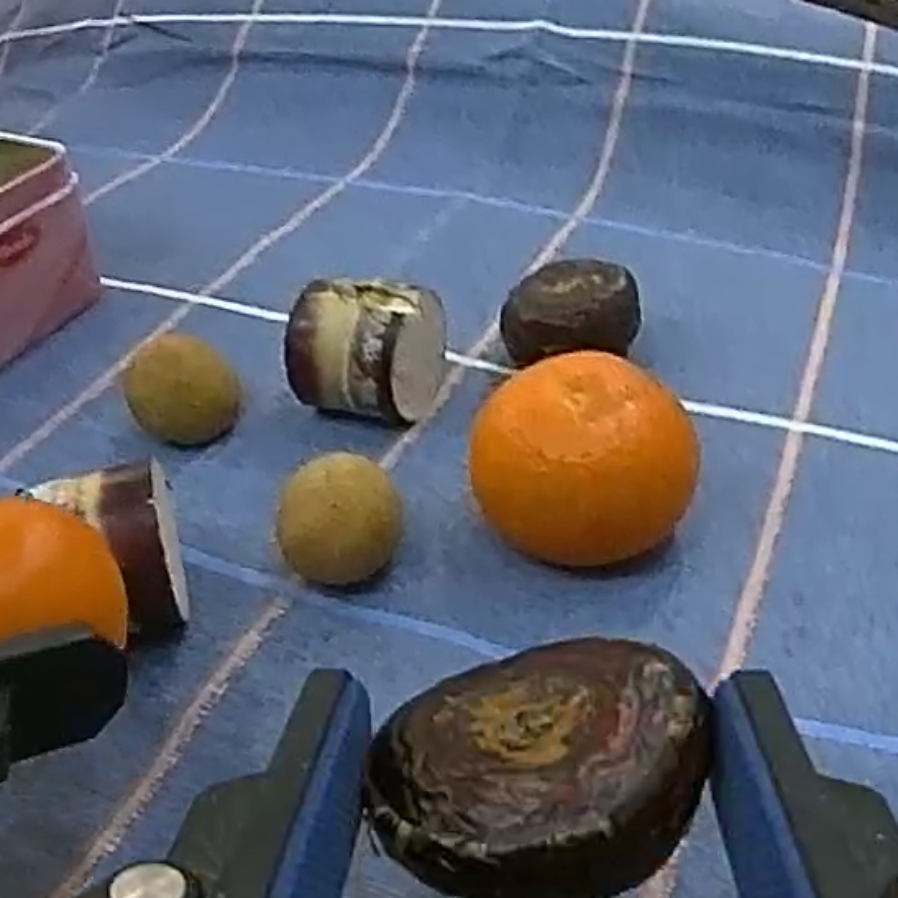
How far back from the lens is the dark brown fruit at x=542, y=778?
A: 10.6 cm
B: 7.4 cm
A: 10.6 cm
Check whether the width of the small green-brown round fruit at x=342, y=511 is under 1.1 cm.
A: Yes
B: No
B: No
Tell me the distance from the viewpoint to the small green-brown round fruit at x=342, y=511.
A: 4.7 cm
B: 39.9 cm
C: 9.5 cm
D: 19.5 cm
D: 19.5 cm
